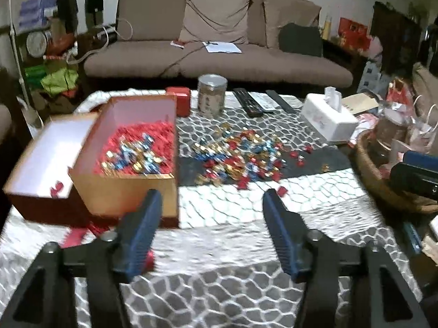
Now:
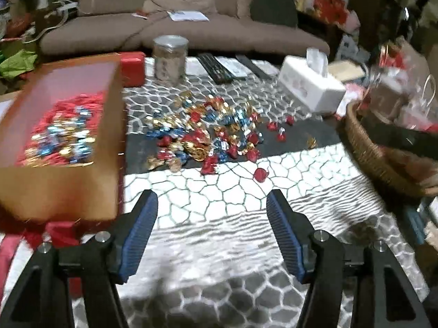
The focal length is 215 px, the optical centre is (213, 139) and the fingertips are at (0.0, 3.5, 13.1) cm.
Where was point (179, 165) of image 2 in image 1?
[221, 182]
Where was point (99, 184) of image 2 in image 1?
[167, 193]
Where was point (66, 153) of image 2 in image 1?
[138, 168]
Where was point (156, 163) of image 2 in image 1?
[203, 180]
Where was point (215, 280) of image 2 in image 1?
[244, 264]
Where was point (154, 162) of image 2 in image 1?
[202, 179]
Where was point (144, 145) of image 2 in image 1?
[193, 166]
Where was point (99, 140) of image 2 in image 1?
[166, 161]
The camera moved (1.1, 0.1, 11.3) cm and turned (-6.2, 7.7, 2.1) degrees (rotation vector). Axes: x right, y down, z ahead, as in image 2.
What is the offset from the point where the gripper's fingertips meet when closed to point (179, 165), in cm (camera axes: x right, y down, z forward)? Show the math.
Same point in image 1: (221, 182)
Lens distortion: small
Corrected for the turn = (221, 182) rotated by (6.2, -7.7, -2.1) degrees = (193, 159)
Disparity in x = 193 - 179 = 14 px
Pixels from centre = 193 - 213 = -20 px
Depth = (focal length × move right - pixels from centre × move ahead) / disparity = (215 × 1.1 - (-20) × 11.3) / 14 = (236.5 - (-226)) / 14 = 462.5 / 14 = 33.0 cm
Right of the camera = (x - centre x) × depth / focal length = (179 - 213) × 33.0 / 215 = -5.2 cm
Down from the camera = (y - centre y) × depth / focal length = (165 - 139) × 33.0 / 215 = 4.0 cm
Offset = (right, down, depth) - fingertips = (-5.2, 4.0, 33.0) - (0.0, 3.5, 13.1) = (-5.2, 0.5, 19.9) cm
If I closed now, would that point be between the fingertips? no
